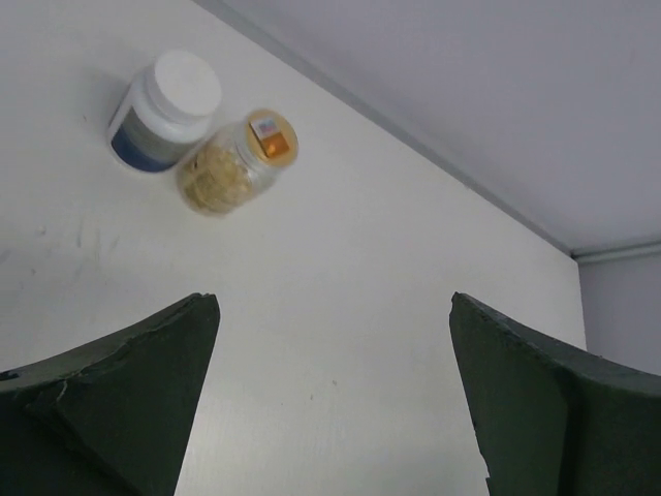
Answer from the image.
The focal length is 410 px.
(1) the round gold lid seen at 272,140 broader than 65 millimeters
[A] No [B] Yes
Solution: [A]
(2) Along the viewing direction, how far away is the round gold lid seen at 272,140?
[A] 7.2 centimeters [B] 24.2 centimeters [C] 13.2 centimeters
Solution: [B]
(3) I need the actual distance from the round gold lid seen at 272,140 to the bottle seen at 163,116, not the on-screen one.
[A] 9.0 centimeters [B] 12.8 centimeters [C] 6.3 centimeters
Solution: [C]
